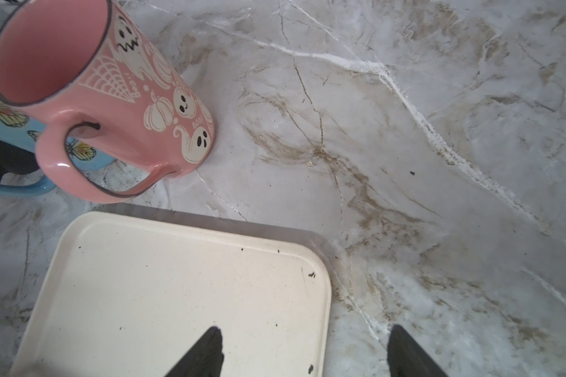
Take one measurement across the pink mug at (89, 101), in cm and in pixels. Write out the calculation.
Real size ≈ 9.2 cm
Edges: (36, 147), (154, 47)
Size in the image = √((154 - 36)² + (147 - 47)²) = 155 px
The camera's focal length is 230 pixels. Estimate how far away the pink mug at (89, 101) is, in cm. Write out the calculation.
Depth = focal length × real size / size in the image = 230 × 9.2 / 155 = 13.7 cm
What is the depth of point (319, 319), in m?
0.184
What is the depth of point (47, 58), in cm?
16.4
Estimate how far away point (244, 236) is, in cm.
20.2
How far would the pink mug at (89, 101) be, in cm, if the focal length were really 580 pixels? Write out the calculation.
Depth = focal length × real size / size in the image = 580 × 9.2 / 155 = 34.4 cm
